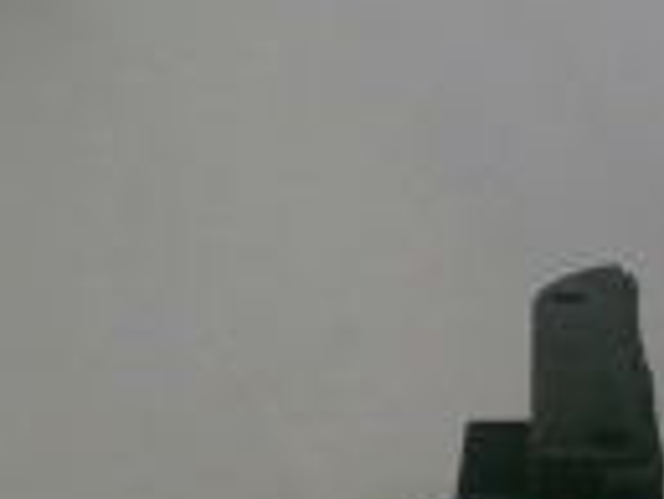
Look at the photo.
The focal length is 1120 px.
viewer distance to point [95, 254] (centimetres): 23.7
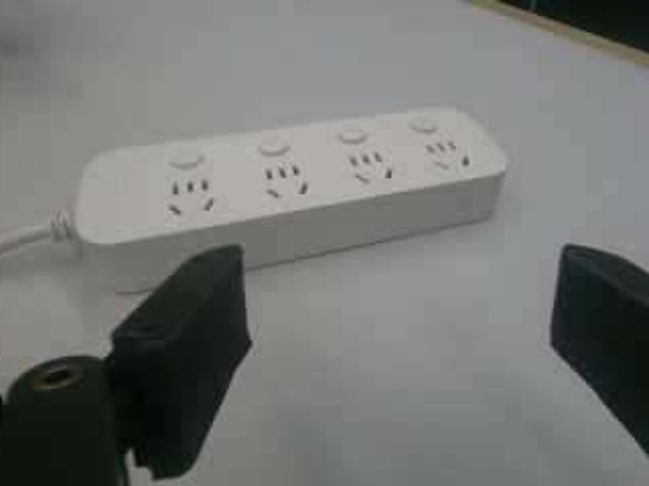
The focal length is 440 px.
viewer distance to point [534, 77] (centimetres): 36.5
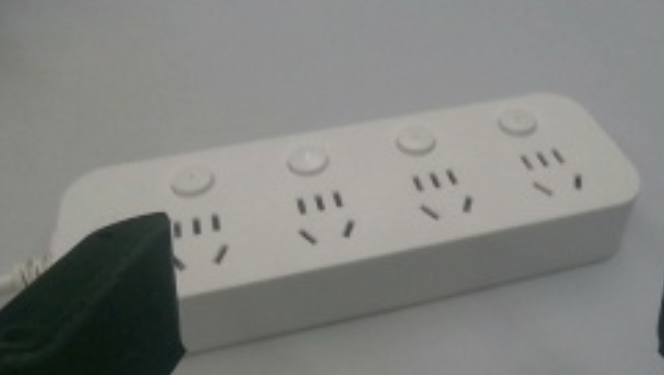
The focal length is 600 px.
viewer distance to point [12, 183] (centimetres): 26.7
